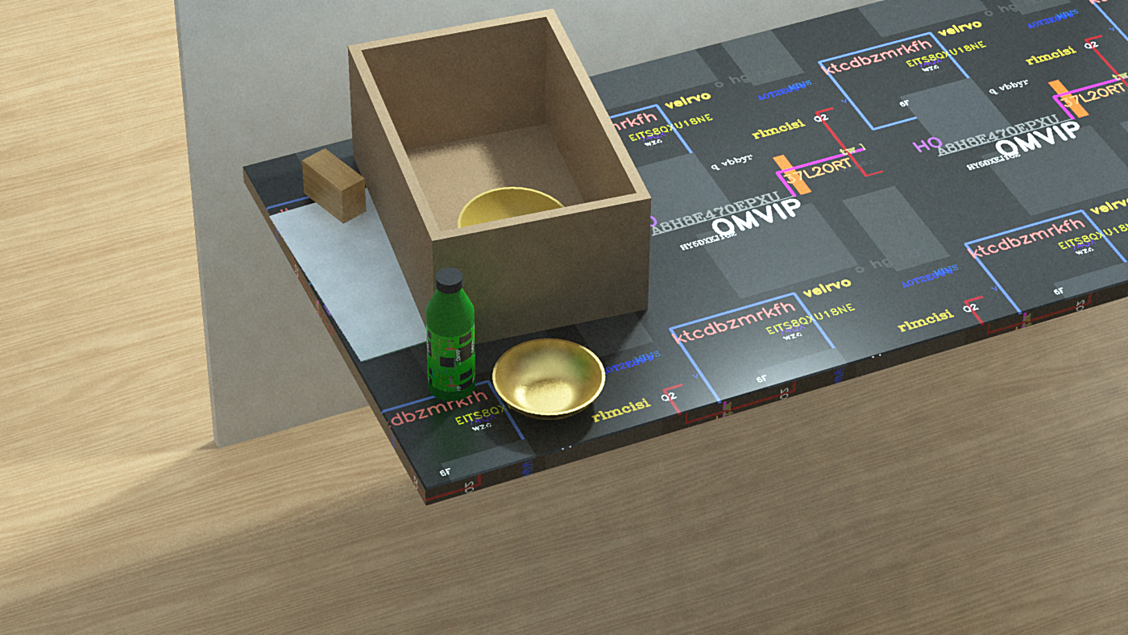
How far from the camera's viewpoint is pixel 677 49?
4475 millimetres

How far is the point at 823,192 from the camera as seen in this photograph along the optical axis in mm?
3999

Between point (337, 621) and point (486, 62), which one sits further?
point (337, 621)

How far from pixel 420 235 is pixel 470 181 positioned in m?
0.297

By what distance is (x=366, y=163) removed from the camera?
3.971 metres

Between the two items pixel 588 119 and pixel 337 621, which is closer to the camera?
pixel 588 119

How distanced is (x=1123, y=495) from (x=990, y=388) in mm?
273

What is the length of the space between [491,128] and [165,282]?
959 mm

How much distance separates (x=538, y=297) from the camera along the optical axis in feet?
12.371

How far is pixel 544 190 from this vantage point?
3994 mm

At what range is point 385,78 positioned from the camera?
3.967 meters

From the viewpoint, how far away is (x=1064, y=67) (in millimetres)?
4190

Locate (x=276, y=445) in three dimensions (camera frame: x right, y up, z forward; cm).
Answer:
(-40.6, -18.1, 460.5)

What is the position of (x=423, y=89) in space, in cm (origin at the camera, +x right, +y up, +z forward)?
(-17.3, 27.9, 399.7)

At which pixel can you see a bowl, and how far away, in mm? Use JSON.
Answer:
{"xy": [549, 378], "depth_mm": 3739}

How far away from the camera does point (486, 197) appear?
387.4cm

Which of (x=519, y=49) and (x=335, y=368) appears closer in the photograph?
(x=519, y=49)

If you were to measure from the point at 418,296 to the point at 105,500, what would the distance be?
89.5cm

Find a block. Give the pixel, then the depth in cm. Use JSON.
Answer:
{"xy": [333, 185], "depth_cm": 392.0}
